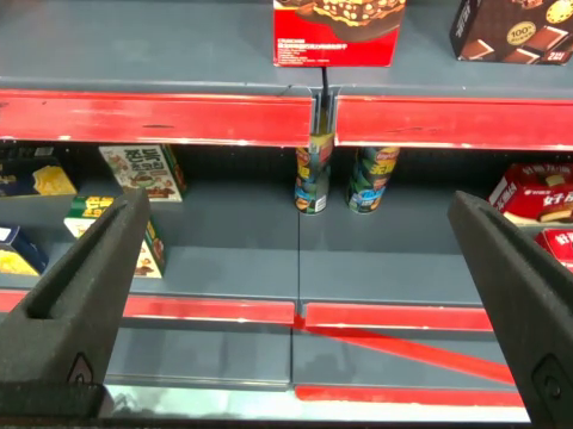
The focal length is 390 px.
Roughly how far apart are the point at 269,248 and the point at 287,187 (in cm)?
14.7

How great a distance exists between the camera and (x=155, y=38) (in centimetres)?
35.5

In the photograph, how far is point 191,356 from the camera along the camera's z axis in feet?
3.404

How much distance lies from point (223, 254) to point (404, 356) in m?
0.602

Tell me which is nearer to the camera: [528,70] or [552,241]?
[528,70]

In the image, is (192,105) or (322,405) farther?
(322,405)

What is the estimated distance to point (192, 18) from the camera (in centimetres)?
37.6

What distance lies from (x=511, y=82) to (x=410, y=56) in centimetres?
9.0

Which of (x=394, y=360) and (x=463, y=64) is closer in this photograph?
(x=463, y=64)

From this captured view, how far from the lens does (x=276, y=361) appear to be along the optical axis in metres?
1.021

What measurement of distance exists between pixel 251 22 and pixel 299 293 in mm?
435

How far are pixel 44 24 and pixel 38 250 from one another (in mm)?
449

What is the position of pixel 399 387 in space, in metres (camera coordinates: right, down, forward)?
(0.281, 0.434, 0.978)

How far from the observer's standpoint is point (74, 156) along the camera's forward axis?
774 mm

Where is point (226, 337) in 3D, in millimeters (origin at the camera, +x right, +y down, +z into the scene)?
(-167, 341, 1068)

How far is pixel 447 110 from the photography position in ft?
1.138

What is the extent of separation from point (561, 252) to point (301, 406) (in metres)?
0.772

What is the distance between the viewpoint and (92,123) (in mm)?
338

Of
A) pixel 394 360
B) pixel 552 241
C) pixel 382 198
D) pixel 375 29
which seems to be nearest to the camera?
pixel 375 29

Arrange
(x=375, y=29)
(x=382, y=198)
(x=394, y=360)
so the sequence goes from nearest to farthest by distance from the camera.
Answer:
(x=375, y=29) < (x=382, y=198) < (x=394, y=360)

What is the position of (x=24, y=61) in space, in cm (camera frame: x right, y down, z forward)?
(-23.0, -13.5, 33.0)

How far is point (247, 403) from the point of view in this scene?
42.08 inches

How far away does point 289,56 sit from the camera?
0.335 metres
